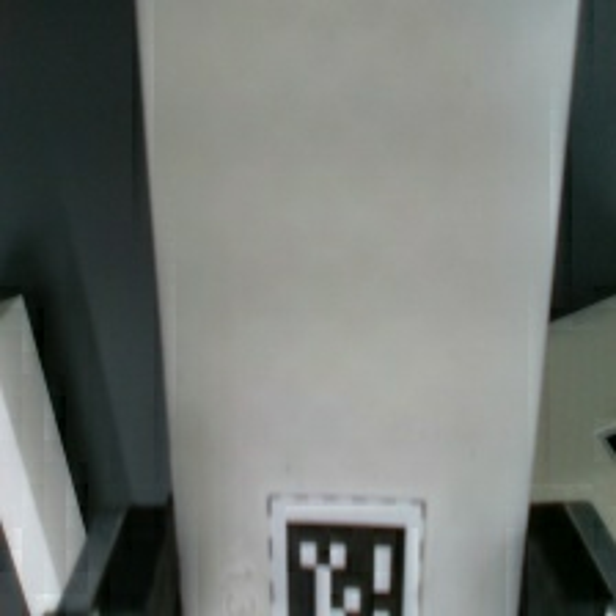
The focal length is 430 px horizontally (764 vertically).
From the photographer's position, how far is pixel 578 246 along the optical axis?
9.36 inches

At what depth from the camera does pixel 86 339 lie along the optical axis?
238 mm

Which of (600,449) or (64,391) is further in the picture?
(64,391)

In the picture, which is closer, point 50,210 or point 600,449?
point 600,449

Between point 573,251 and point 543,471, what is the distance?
86 mm

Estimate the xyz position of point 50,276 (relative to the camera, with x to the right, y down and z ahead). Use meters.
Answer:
(-0.138, -0.008, 0.229)

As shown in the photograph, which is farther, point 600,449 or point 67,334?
point 67,334

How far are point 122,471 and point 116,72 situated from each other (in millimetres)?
127

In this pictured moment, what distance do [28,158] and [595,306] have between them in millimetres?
300

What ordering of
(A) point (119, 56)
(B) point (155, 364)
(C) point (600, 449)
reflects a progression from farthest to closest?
1. (B) point (155, 364)
2. (A) point (119, 56)
3. (C) point (600, 449)

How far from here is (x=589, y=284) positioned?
242 millimetres

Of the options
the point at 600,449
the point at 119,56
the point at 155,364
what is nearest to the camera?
the point at 600,449

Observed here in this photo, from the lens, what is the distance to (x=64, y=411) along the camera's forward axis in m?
0.24

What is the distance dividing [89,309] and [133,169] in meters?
0.05

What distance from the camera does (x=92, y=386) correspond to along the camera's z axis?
0.798 feet

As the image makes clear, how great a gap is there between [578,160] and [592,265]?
36mm

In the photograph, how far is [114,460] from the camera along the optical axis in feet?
0.83

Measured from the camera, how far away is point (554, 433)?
0.20 metres

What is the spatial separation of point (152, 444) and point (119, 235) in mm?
70

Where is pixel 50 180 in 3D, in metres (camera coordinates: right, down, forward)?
(-0.132, -0.035, 0.220)

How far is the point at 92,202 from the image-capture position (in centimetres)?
22.4

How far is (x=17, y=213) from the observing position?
0.22 meters

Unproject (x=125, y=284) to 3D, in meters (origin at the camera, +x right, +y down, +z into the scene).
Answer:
(-0.100, -0.006, 0.233)
